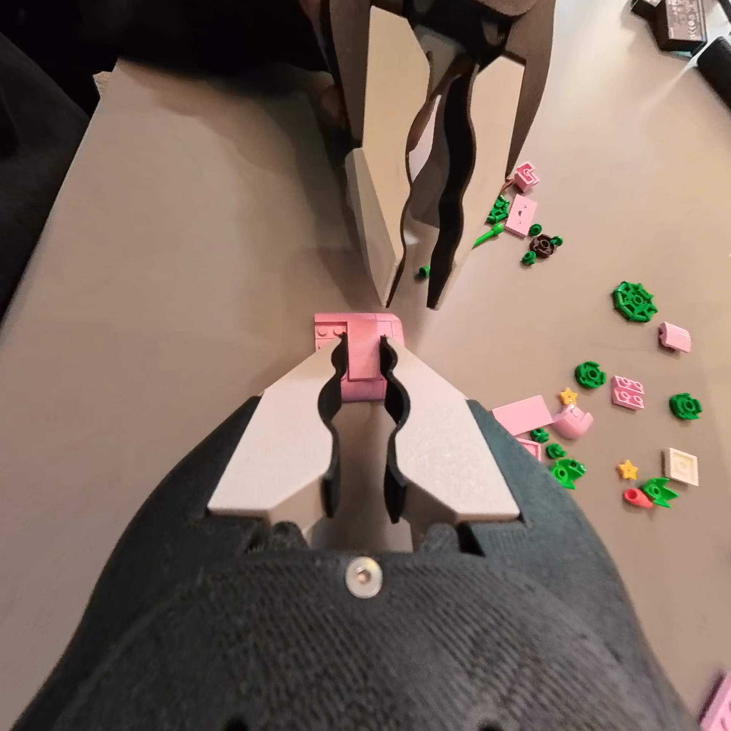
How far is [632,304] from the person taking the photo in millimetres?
200

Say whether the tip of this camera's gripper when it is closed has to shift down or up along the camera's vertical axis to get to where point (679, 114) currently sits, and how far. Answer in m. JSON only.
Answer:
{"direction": "up", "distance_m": 0.217}

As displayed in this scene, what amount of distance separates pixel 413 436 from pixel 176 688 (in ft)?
0.197

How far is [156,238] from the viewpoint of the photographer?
0.168 metres

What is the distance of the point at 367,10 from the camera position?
0.335ft

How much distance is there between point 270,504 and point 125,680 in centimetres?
2.9

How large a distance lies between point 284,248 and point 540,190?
0.191 m

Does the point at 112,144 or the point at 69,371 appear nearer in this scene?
the point at 69,371

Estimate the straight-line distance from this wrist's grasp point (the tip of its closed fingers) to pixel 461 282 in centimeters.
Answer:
7.9

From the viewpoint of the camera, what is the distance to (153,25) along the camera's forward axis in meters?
0.186

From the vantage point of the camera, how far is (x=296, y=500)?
0.066 meters

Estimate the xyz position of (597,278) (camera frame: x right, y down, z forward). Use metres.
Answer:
(0.157, -0.059, 0.207)

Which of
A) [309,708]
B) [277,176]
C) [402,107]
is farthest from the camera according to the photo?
[277,176]

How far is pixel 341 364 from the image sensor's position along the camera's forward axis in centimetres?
12.4

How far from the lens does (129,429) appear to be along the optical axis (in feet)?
0.453

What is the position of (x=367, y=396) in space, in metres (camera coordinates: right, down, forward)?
(0.001, 0.015, 0.154)

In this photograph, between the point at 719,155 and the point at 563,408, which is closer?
the point at 563,408

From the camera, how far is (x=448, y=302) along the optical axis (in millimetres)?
184

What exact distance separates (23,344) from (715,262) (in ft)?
1.426

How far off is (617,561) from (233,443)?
192mm

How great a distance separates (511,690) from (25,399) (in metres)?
0.196

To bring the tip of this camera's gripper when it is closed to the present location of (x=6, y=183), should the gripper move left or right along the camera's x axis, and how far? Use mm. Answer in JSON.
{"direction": "left", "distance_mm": 173}

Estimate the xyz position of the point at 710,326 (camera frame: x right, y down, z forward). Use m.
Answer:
(0.236, -0.027, 0.210)

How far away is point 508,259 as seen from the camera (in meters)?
0.201

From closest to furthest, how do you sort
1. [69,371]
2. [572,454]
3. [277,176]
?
[69,371]
[572,454]
[277,176]

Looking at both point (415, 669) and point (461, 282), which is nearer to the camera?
point (415, 669)

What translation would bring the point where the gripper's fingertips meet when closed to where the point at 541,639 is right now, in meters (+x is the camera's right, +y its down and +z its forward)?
(0.025, 0.053, -0.109)
